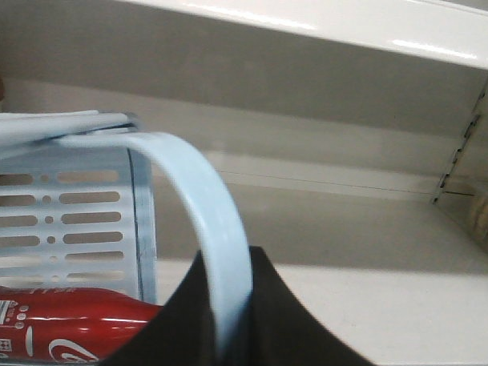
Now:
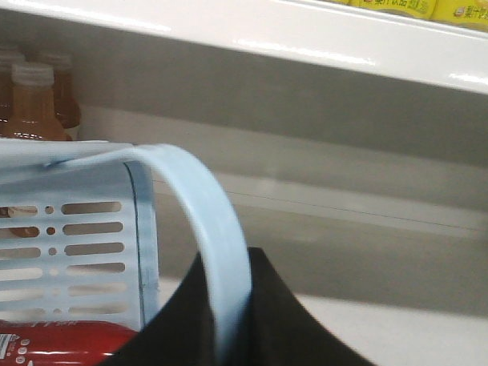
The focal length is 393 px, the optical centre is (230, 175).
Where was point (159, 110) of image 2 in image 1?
[94, 83]
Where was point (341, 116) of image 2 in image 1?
[283, 86]
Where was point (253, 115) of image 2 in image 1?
[195, 87]
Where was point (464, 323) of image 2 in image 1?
[399, 279]
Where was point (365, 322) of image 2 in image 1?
[309, 284]
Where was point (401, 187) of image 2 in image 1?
[341, 155]
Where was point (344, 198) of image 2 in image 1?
[289, 167]
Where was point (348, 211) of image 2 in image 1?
[293, 180]
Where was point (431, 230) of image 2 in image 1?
[369, 194]
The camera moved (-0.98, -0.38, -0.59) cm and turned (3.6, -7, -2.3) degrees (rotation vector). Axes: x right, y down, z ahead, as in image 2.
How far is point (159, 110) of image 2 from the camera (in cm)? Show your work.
In image 1: (94, 83)
Lens distortion: small
With the camera's turn undone = (94, 83) rotated by (-3.6, 7, 2.3) degrees = (150, 107)
Disparity in x = 150 - 159 = -9 px, too small to triangulate
Estimated depth ≈ 58.4 cm
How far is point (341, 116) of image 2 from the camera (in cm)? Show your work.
In image 1: (283, 86)
Lens distortion: small
With the camera's turn undone = (283, 86) rotated by (-3.6, 7, 2.3) degrees = (335, 113)
Disparity in x = 335 - 341 = -6 px, too small to triangulate
Estimated depth ≈ 58.1 cm
